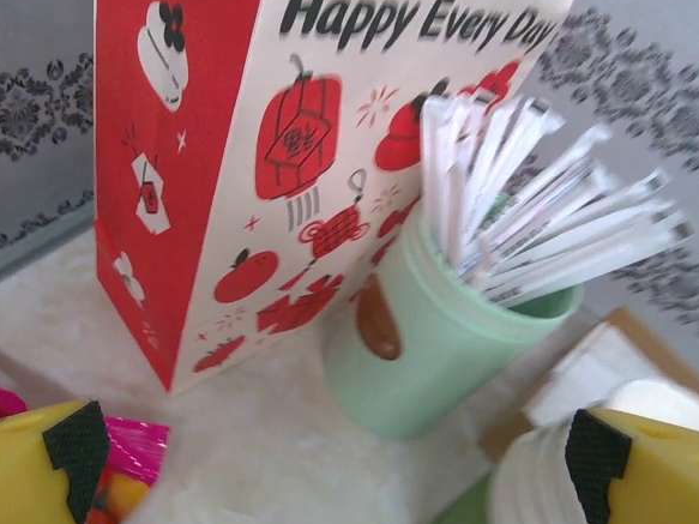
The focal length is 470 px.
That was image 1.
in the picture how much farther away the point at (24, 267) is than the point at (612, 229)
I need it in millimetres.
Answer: 58 mm
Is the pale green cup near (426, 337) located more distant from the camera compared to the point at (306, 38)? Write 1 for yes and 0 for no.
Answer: 1
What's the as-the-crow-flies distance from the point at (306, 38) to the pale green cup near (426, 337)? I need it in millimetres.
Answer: 168 mm
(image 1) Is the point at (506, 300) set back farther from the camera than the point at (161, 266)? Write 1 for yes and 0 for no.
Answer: 1
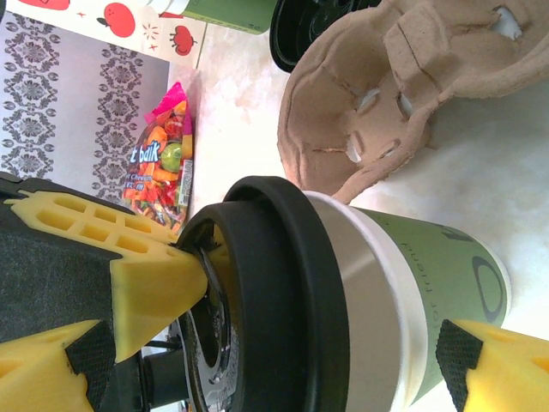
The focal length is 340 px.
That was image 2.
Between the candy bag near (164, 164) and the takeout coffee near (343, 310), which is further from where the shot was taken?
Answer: the candy bag
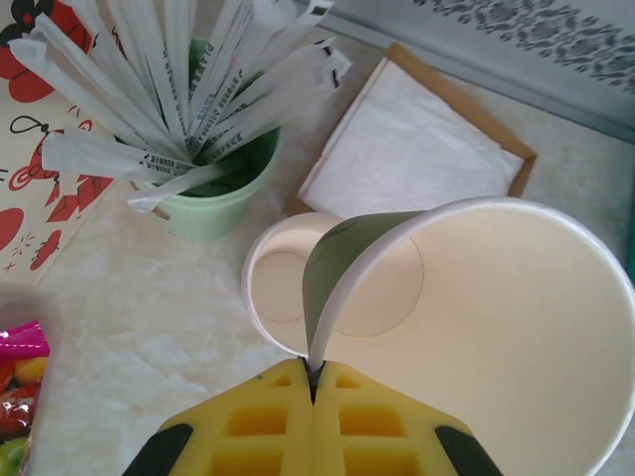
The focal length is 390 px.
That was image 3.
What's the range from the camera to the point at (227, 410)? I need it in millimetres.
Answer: 70 mm
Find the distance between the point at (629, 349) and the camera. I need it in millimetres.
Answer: 101 mm
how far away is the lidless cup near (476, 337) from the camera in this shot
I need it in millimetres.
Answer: 149 mm
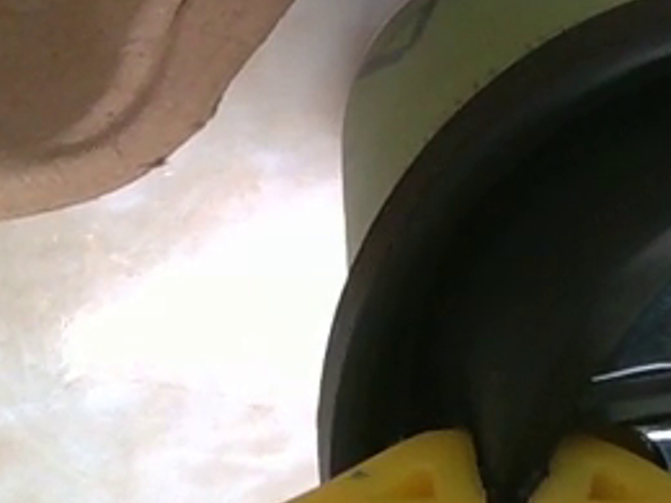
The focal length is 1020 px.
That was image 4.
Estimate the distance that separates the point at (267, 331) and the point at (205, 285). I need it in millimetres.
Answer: 16 mm
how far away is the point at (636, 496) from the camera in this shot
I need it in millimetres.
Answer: 79 mm
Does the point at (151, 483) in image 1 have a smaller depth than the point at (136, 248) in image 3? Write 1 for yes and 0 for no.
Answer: 1
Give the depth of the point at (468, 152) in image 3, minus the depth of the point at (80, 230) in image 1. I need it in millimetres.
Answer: 63 mm
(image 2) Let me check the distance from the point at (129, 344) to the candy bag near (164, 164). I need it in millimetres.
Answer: 403 mm
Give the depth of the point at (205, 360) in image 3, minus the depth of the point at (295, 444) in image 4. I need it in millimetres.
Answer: 132 mm
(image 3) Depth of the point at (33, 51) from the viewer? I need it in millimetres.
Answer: 166 mm
